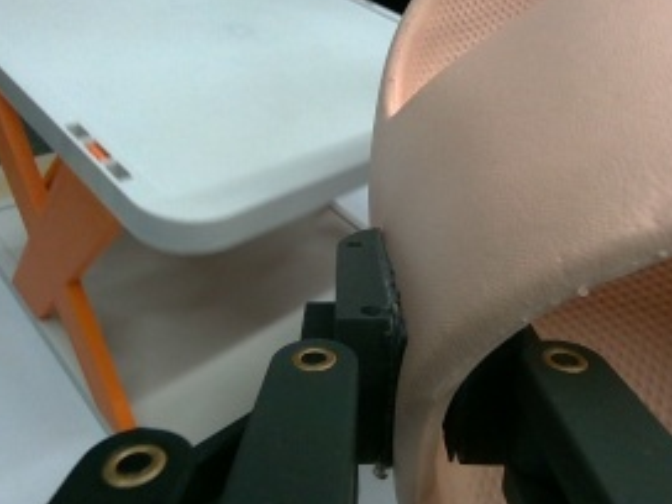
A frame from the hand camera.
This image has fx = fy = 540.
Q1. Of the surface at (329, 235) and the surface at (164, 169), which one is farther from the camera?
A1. The surface at (329, 235).

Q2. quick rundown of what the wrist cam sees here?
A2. A dark two-fingered gripper has its fingers either side of a curved band of pinkish material with a textured inner surface. Behind it on the left is a pale-topped table, with a light floor below.

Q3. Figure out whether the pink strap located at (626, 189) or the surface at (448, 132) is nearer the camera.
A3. The pink strap located at (626, 189).

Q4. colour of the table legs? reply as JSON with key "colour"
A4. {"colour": "orange"}

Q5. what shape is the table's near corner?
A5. rounded

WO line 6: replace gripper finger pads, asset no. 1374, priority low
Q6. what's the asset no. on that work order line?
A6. 1374

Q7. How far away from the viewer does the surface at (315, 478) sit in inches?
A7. Approx. 2 in.

